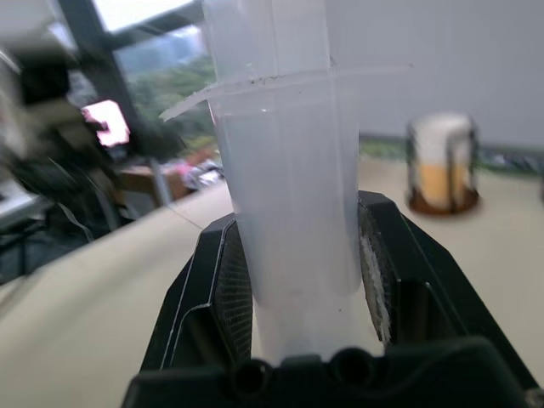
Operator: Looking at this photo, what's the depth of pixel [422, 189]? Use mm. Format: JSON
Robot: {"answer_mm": 498}
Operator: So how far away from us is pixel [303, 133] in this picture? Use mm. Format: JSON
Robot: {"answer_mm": 75}
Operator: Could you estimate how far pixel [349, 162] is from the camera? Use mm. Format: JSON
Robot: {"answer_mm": 80}
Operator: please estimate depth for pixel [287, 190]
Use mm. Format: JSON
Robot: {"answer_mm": 79}
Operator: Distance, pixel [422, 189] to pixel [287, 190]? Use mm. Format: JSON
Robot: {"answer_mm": 477}
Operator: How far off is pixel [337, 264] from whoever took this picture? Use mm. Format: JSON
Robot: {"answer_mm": 87}
